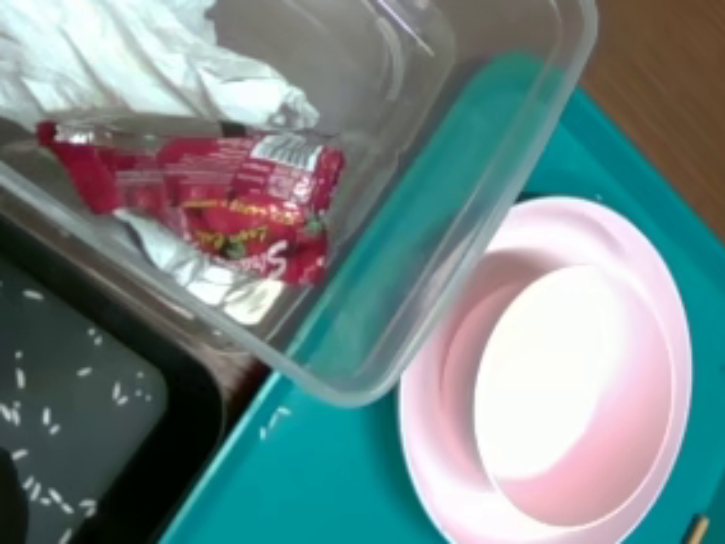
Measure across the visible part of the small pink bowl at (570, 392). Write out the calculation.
Physical size ≈ 12.9 cm
Edges: (518, 507), (630, 283)
Size in pixels = √((630 − 518)² + (507 − 283)²) = 250 px
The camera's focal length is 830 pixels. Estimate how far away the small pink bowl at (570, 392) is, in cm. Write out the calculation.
Depth = focal length × physical size / size in pixels = 830 × 12.9 / 250 = 42.8 cm
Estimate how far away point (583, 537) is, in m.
0.426
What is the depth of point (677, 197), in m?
0.468
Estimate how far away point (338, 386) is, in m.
0.267
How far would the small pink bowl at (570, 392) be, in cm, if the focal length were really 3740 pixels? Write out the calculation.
Depth = focal length × physical size / size in pixels = 3740 × 12.9 / 250 = 193.0 cm
